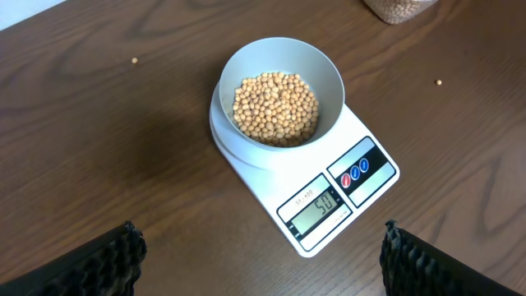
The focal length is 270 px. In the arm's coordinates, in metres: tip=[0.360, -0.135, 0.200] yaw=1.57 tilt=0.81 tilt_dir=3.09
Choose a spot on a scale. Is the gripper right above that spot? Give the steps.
Scale: pixel (329, 193)
Going straight down, the gripper lands at: (252, 244)
Error right in the picture ≈ 0.081 m
Error up in the picture ≈ 0.053 m
Picture right, in the arm's axes = (cos(yaw), sin(yaw)) = (cos(1.57), sin(1.57)) = (0.001, 1.000)
Picture up, in the arm's axes = (-sin(yaw), cos(yaw)) = (-1.000, 0.001)
Move = error right × picture right + error up × picture up = 0.081 × (0.001, 1.000) + 0.053 × (-1.000, 0.001) = (-0.053, 0.081) m
Goal = tip + move = (0.360, -0.135) + (-0.053, 0.081) = (0.307, -0.054) m
Distance to move = √((-0.053)² + 0.081²) = 0.097 m
Lined up (within 0.02 m)? 0.097 ≥ 0.02, so no
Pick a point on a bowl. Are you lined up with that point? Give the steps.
Bowl: pixel (329, 75)
Going straight down, the gripper lands at: (252, 244)
Error right in the picture ≈ 0.072 m
Error up in the picture ≈ 0.162 m
Picture right, in the arm's axes = (cos(yaw), sin(yaw)) = (cos(1.57), sin(1.57)) = (0.001, 1.000)
Picture up, in the arm's axes = (-sin(yaw), cos(yaw)) = (-1.000, 0.001)
Move = error right × picture right + error up × picture up = 0.072 × (0.001, 1.000) + 0.162 × (-1.000, 0.001) = (-0.162, 0.072) m
Goal = tip + move = (0.360, -0.135) + (-0.162, 0.072) = (0.198, -0.063) m
Distance to move = √((-0.162)² + 0.072²) = 0.177 m
Lined up (within 0.02 m)? 0.177 ≥ 0.02, so no
